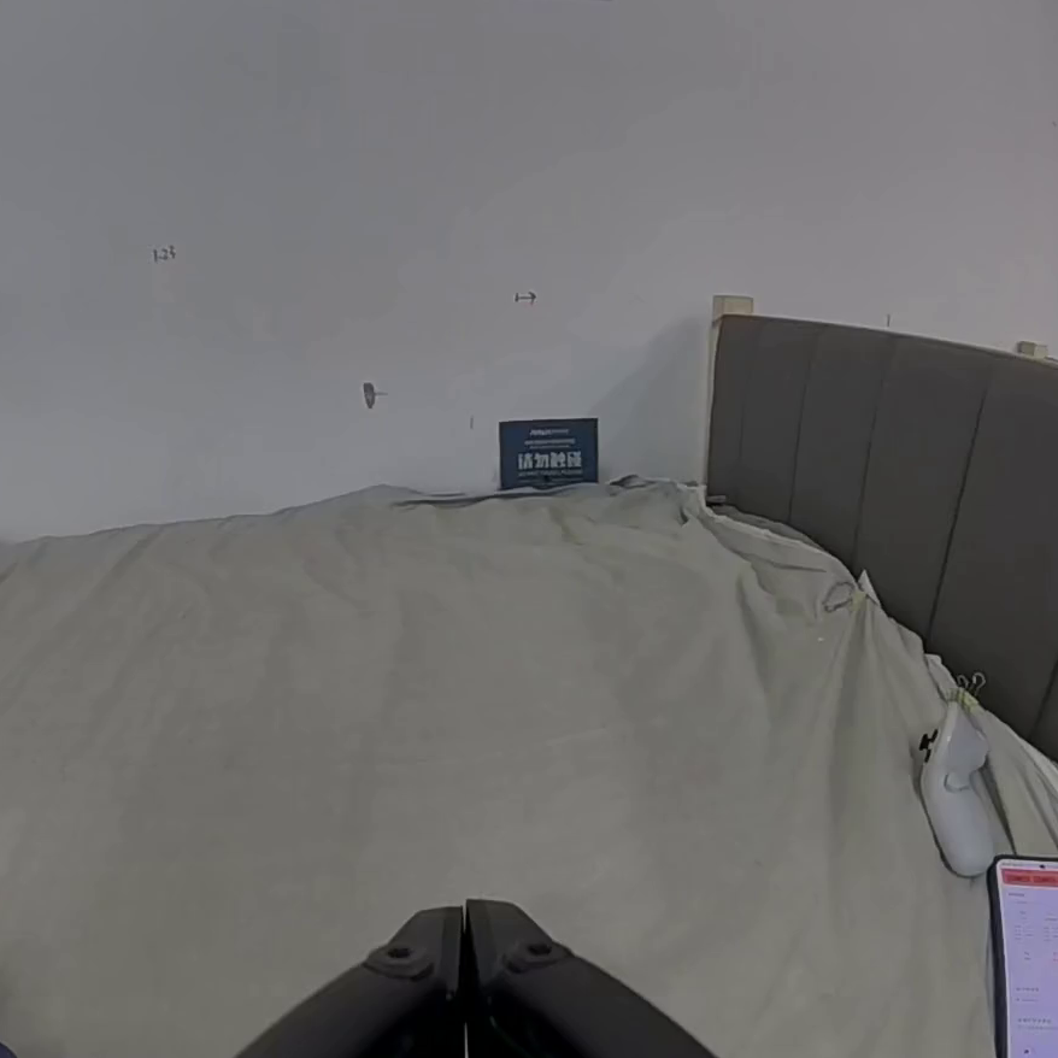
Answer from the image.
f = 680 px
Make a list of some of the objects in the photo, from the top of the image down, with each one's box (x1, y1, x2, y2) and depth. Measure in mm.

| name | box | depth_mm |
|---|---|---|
| dark blue sign | [499, 418, 599, 489] | 1191 |
| white handheld device | [918, 699, 1005, 878] | 359 |

